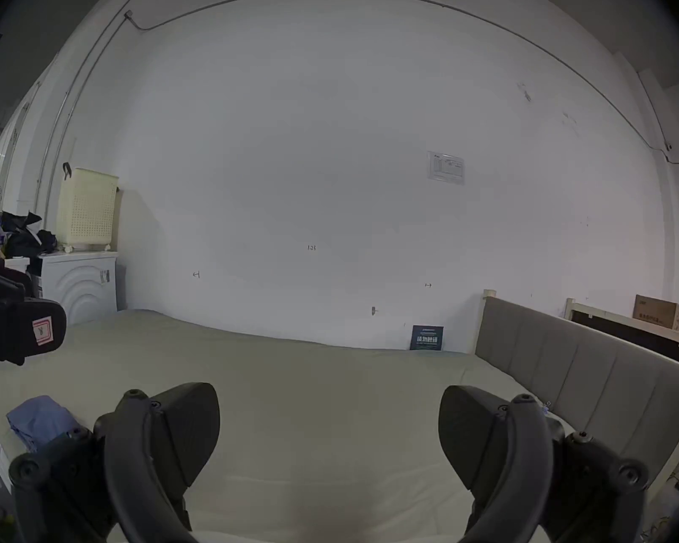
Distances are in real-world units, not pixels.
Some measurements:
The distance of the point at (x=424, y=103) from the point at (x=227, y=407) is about 166.3 cm.
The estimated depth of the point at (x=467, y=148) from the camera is 113.9 cm.
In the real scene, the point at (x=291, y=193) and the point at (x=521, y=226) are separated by 133.9 cm, point to point.
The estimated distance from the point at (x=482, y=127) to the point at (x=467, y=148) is 22.6 cm.
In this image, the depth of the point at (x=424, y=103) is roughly 111.9 cm.
